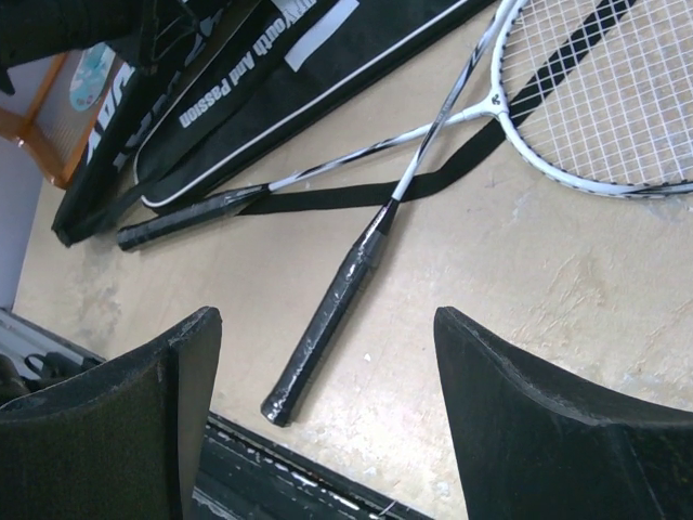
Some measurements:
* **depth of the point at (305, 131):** 44.2 centimeters
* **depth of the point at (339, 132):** 42.3 centimeters
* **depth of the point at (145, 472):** 8.8 centimeters
